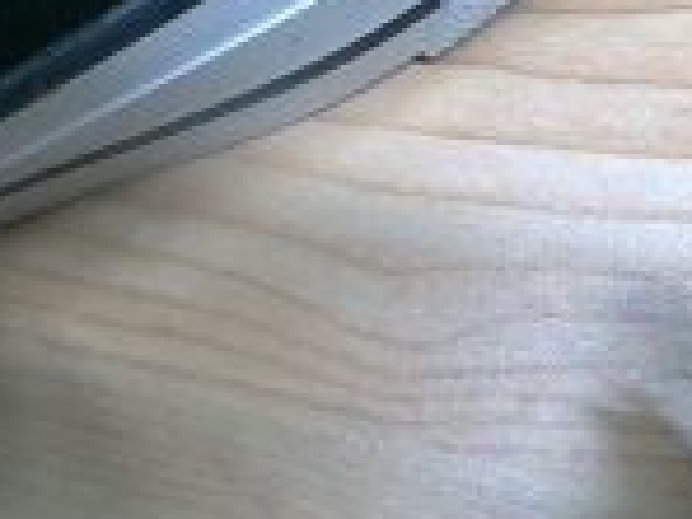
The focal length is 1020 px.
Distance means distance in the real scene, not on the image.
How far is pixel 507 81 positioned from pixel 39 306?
6.3 centimetres

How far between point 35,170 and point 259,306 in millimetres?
30

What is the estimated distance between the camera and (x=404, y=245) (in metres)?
0.118

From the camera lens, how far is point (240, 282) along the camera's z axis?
0.115 metres

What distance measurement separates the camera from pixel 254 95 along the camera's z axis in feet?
0.367

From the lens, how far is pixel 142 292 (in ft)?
0.370

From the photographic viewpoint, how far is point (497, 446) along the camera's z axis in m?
0.110

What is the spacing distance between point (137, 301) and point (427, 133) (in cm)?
4.1

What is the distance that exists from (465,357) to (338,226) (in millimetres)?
21

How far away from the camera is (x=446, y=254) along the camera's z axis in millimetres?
119

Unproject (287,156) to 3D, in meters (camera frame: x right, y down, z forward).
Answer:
(-0.007, -0.012, 0.122)

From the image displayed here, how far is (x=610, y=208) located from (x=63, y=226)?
0.209 feet

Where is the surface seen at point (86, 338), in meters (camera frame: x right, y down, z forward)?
(-0.029, 0.009, 0.110)

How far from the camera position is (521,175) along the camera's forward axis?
12.4 cm

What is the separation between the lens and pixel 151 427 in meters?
0.106

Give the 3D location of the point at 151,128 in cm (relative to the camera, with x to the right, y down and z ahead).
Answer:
(-2.0, -1.4, 10.4)

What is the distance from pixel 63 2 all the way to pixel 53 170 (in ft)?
0.079

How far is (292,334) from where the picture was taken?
0.369 ft
